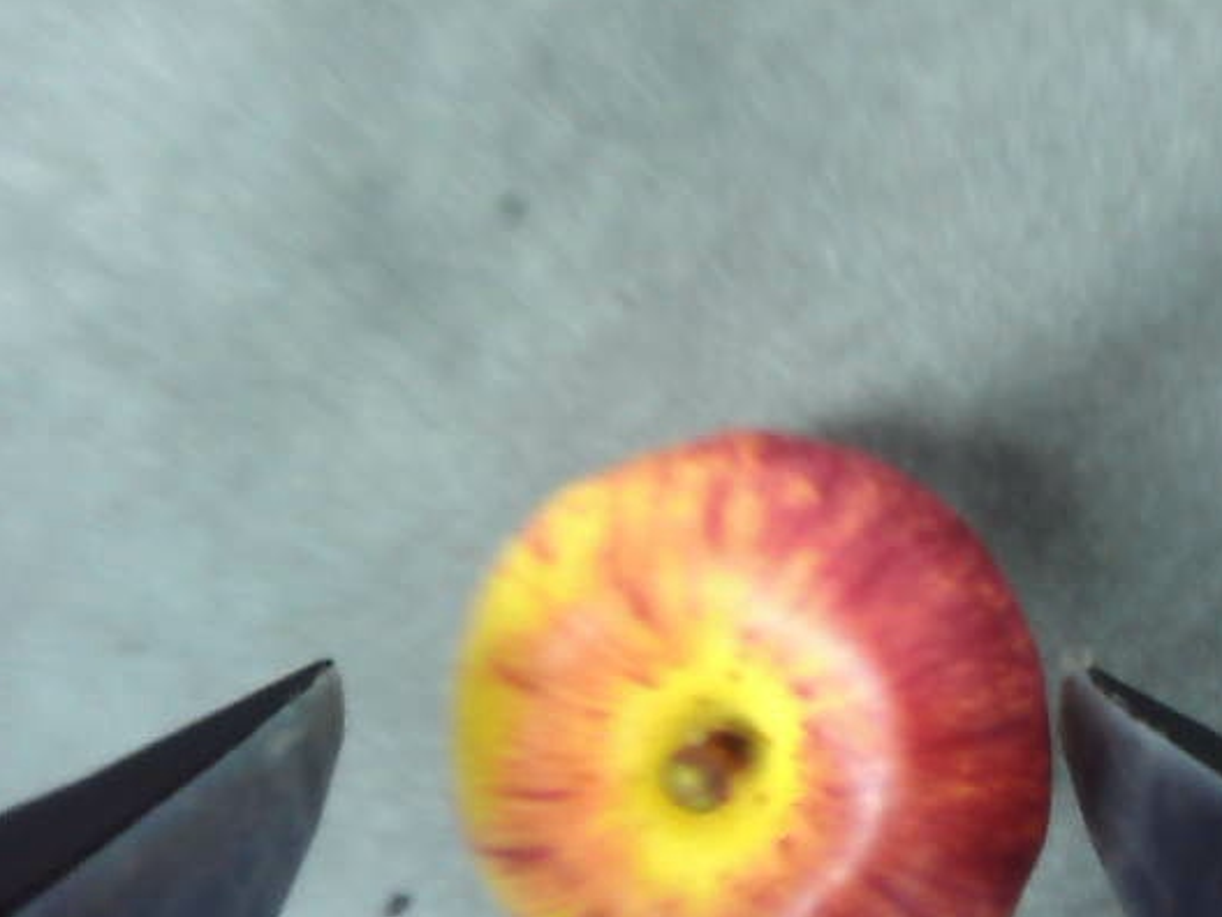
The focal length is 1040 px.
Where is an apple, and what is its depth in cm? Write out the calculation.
Position in the image: (751, 723)
Endpoints: (455, 702), (1050, 759)
Size in pixels = sqrt((1050 - 455)^2 + (759 - 702)^2) = 598 px
Real size: about 6.1 cm
Distance = focal length * real size / size in pixels = 1040 * 6.1 / 598 = 10.6 cm
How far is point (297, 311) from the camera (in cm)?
19.0
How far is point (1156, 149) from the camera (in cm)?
16.9
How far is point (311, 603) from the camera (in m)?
0.183
